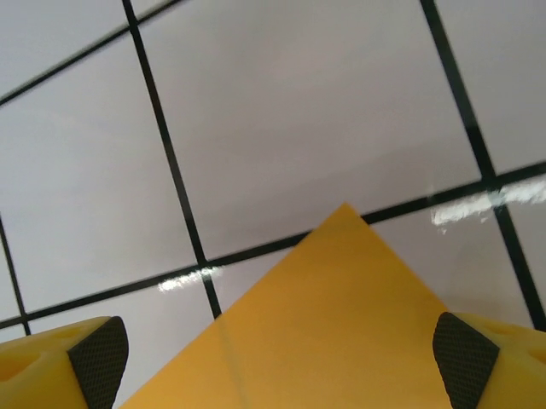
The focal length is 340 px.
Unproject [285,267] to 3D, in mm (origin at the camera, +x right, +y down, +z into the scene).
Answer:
(4, 21, 118)

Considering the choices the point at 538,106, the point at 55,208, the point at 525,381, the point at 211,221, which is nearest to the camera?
the point at 525,381

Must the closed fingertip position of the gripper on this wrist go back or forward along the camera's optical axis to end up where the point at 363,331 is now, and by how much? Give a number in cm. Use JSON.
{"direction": "forward", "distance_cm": 1.8}

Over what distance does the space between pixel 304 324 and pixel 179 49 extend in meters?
0.111

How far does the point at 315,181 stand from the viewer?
11.4 centimetres

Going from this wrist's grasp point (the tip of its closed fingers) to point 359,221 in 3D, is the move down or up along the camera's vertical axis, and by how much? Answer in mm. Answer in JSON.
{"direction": "up", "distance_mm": 30}

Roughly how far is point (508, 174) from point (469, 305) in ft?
0.134

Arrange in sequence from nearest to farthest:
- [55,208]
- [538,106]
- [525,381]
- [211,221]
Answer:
[525,381]
[538,106]
[211,221]
[55,208]

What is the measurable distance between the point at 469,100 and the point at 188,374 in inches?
5.43

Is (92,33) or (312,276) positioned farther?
(92,33)

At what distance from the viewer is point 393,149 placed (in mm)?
106

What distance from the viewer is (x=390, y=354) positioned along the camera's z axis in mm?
109

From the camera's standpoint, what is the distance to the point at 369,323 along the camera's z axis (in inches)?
4.34

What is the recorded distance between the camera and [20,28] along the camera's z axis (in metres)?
0.151

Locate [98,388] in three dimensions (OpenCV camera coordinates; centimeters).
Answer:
(-4.2, 4.4, 8.1)

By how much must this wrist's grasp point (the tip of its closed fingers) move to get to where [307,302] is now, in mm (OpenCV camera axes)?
(10, -2, 23)

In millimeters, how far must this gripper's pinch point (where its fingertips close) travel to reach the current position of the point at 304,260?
30

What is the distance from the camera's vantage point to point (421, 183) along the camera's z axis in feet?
0.342

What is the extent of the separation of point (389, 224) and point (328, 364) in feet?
0.171

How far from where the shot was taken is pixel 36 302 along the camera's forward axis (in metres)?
0.154

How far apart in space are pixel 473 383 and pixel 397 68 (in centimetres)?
8.9

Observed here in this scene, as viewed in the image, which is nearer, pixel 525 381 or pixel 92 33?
pixel 525 381

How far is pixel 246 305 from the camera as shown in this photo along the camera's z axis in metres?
0.123

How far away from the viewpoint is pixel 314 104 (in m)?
0.113

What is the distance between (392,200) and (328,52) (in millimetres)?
53

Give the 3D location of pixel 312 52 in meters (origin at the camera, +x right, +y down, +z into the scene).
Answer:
(0.013, -0.052, 0.113)

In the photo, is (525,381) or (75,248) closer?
(525,381)
